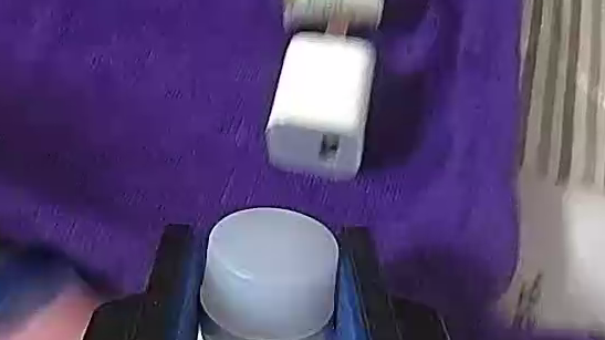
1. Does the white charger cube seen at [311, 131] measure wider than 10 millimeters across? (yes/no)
yes
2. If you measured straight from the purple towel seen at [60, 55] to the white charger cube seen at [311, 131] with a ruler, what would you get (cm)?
Straight line: 10.0 centimeters.
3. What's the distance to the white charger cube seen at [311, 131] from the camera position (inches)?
Around 7.3 inches.
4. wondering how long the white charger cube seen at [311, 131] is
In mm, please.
Looks like 40 millimeters.
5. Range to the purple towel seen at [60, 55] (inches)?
Approximately 9.1 inches.
